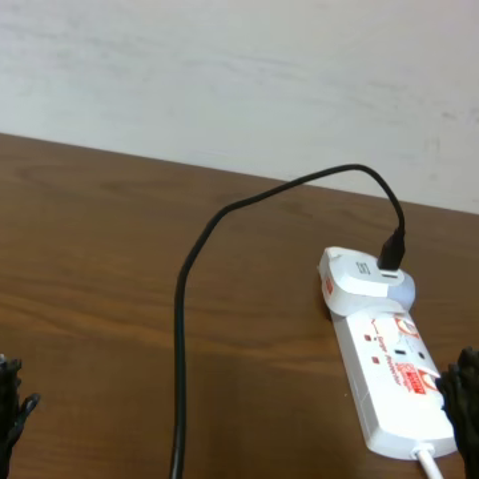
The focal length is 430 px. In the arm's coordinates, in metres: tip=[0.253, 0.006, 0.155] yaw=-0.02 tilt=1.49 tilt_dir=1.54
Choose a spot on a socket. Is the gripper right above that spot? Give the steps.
Socket: at (394, 379)
Where the gripper would land: below the image
Offset right in the image ≈ 0.136 m
Offset up in the image ≈ 0.144 m
Image right, in the arm's axes = (cos(yaw), sin(yaw)) = (cos(-0.02), sin(-0.02)) = (1.000, -0.020)
Image up, in the arm's axes = (-sin(yaw), cos(yaw)) = (0.020, 1.000)
Move = offset right * image right + offset up * image up = 0.136 * (1.000, -0.020) + 0.144 * (0.020, 1.000) = (0.139, 0.141) m
Target = tip + move = (0.253, 0.006) + (0.139, 0.141) = (0.392, 0.147) m
Length of the move = sqrt(0.139^2 + 0.141^2) = 0.198 m
Lined up (within 0.02 m)? 0.198 >= 0.02, so no
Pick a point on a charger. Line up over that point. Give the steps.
Charger: at (181, 334)
Where the gripper would land: below the image
Offset right in the image ≈ -0.013 m
Offset up in the image ≈ 0.183 m
Image right, in the arm's axes = (cos(yaw), sin(yaw)) = (cos(-0.02), sin(-0.02)) = (1.000, -0.020)
Image up, in the arm's axes = (-sin(yaw), cos(yaw)) = (0.020, 1.000)
Move = offset right * image right + offset up * image up = -0.013 * (1.000, -0.020) + 0.183 * (0.020, 1.000) = (-0.009, 0.183) m
Target = tip + move = (0.253, 0.006) + (-0.009, 0.183) = (0.244, 0.189) m
Length of the move = sqrt((-0.009)^2 + 0.183^2) = 0.183 m
Lined up to begin with (within 0.02 m)? 0.183 >= 0.02, so no
